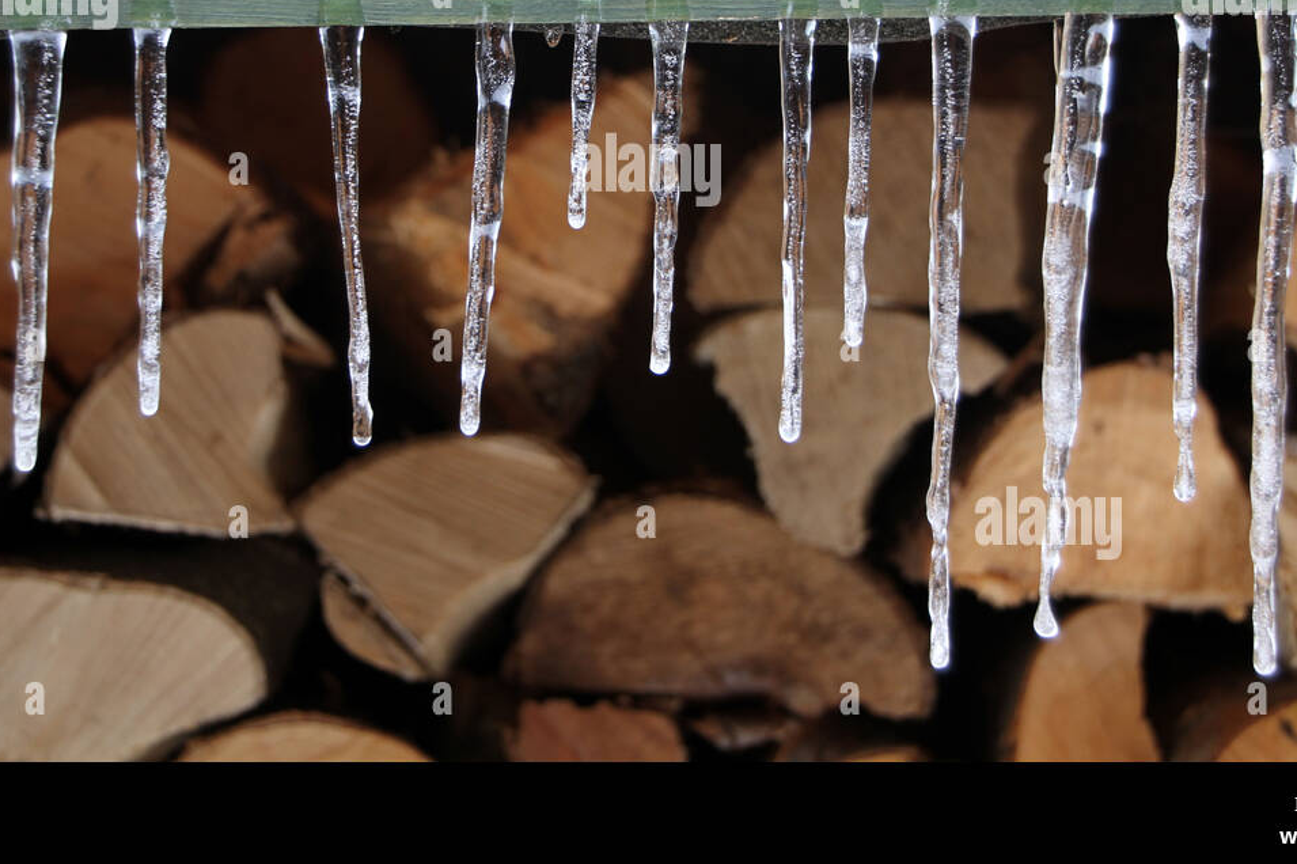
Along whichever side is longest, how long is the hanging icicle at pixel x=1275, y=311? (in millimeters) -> 215 mm
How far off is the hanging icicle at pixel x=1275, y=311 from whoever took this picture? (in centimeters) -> 51.8 cm
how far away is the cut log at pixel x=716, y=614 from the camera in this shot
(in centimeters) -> 60.5 cm
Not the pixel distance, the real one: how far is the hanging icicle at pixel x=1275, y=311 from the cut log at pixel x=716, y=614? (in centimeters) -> 23.5 cm
